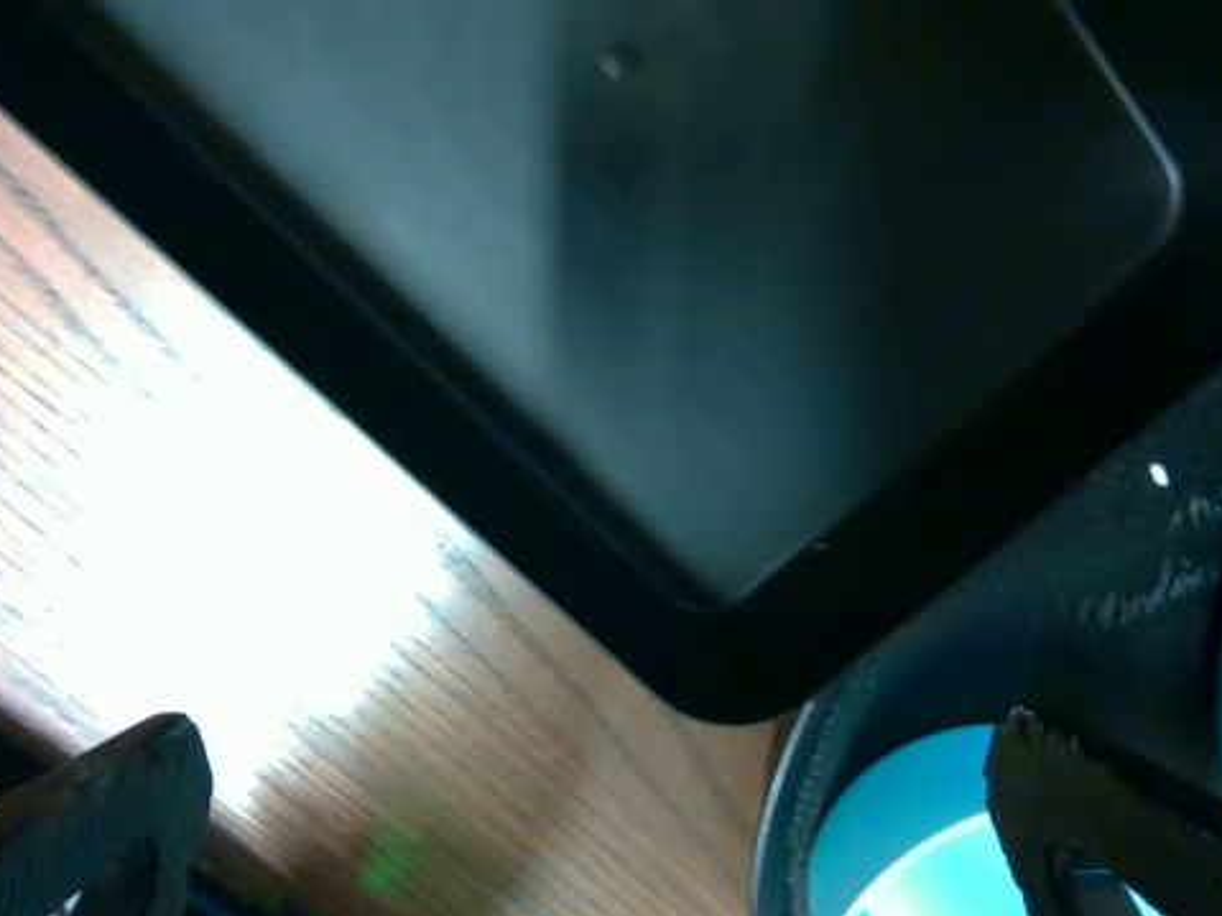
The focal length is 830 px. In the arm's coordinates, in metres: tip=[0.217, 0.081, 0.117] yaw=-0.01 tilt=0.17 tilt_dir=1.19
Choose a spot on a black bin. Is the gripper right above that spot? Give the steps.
Black bin: pixel (621, 256)
Spot straight below the gripper: (566, 445)
Gap right in the picture: about 0.014 m
Gap up in the picture: about 0.048 m
Picture right, in the arm's axes = (cos(yaw), sin(yaw)) = (cos(-0.01), sin(-0.01)) = (1.000, -0.010)
Picture up, in the arm's axes = (-sin(yaw), cos(yaw)) = (0.010, 1.000)
Move = gap right * picture right + gap up * picture up = 0.014 * (1.000, -0.010) + 0.048 * (0.010, 1.000) = (0.014, 0.048) m
New position = tip + move = (0.217, 0.081) + (0.014, 0.048) = (0.231, 0.129) m
Distance to move = sqrt(0.014^2 + 0.048^2) = 0.050 m
Lined up (within 0.02 m)? 0.050 >= 0.02, so no
